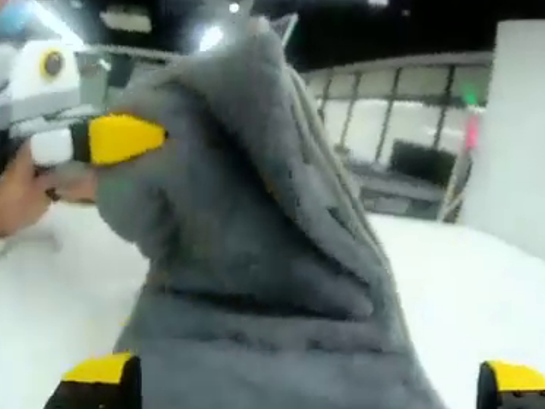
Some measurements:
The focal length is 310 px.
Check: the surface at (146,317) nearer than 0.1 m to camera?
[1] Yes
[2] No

[2]

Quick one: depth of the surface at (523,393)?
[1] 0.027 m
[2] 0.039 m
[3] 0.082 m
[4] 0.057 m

[4]

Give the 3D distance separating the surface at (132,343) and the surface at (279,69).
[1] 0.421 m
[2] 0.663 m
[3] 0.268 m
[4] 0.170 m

[4]

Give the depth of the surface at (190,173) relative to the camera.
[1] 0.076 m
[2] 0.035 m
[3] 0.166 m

[3]

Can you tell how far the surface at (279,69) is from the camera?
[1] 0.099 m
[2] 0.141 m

[2]

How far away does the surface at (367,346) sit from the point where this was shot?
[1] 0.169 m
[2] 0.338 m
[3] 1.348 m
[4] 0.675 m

[1]

